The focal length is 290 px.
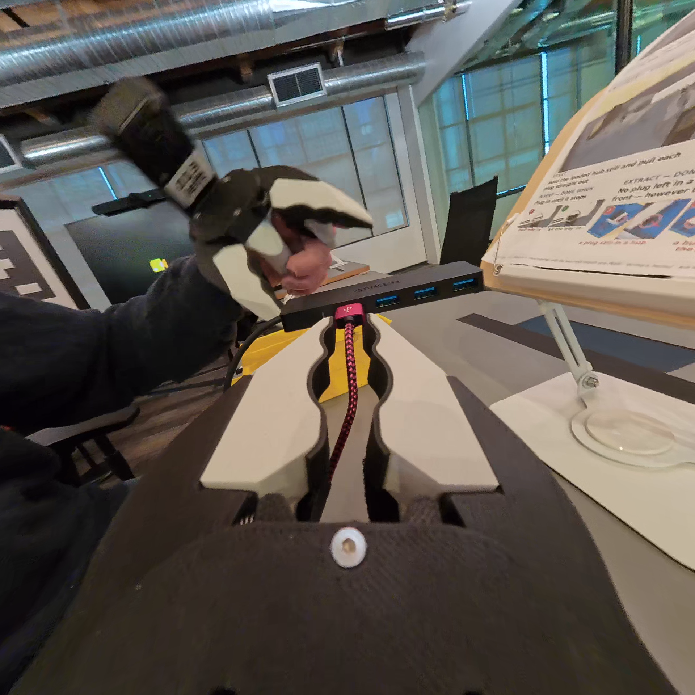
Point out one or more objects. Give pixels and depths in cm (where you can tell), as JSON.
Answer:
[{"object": "pink USB plug", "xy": [349, 311], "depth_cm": 14.4}, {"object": "black USB hub", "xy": [383, 295], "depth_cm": 15.1}, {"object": "yellow bin", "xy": [278, 349]}]

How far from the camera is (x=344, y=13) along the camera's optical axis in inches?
104.93

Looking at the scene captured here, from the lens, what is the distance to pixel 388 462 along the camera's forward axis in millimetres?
70

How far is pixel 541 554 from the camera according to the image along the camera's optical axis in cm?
5.3

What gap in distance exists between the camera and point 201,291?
332 millimetres

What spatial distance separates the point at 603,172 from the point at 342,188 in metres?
5.345

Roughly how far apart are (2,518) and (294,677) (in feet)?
1.244

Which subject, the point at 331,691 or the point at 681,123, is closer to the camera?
the point at 331,691

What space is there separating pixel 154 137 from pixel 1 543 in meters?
0.344

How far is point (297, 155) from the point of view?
468.4 centimetres

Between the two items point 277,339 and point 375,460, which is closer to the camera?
point 375,460

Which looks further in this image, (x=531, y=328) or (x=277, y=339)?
(x=277, y=339)

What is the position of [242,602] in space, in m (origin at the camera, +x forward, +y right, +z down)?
(0.043, -0.016, 0.038)

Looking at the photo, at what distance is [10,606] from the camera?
228 millimetres

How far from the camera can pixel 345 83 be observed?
3928 millimetres

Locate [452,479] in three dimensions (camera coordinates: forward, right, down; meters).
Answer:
(0.065, 0.023, 0.029)

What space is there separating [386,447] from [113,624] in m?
0.054

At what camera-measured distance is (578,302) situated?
0.237m
